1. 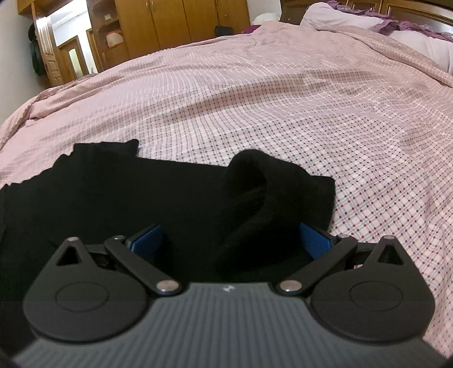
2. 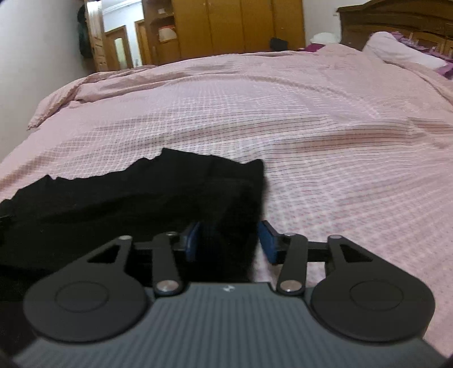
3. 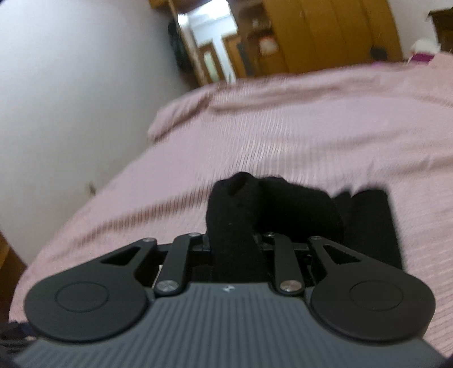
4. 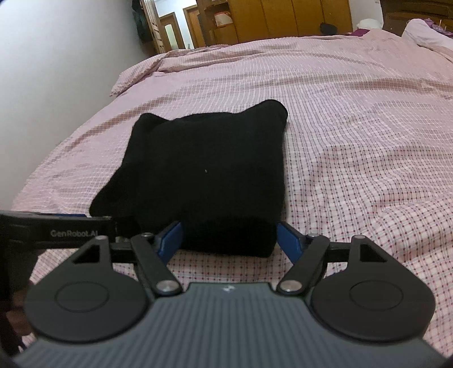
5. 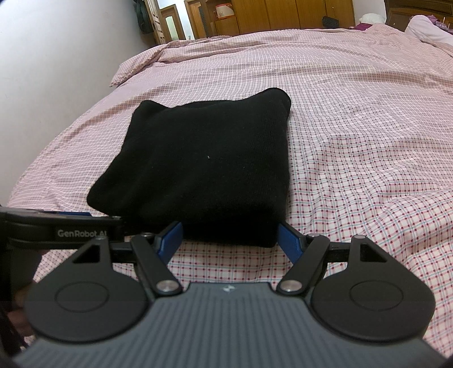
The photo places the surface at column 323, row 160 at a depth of 22.0 centimeters.
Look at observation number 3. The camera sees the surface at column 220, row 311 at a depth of 4.7 centimeters.
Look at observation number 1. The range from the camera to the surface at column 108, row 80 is 75.3 centimeters.
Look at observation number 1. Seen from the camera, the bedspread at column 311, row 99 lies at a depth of 28.5 centimeters.
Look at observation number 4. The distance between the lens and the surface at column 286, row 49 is 91.5 centimeters.
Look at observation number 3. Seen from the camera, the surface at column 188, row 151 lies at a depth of 62.0 centimeters.
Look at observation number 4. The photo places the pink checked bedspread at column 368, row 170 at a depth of 21.4 centimeters.
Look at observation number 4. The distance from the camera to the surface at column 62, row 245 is 10.0 centimeters.
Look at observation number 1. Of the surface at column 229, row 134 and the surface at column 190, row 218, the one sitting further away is the surface at column 229, row 134.
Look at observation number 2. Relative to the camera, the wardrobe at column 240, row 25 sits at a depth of 215.0 centimeters.
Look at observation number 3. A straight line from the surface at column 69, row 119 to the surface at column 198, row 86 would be 216.2 centimeters long.
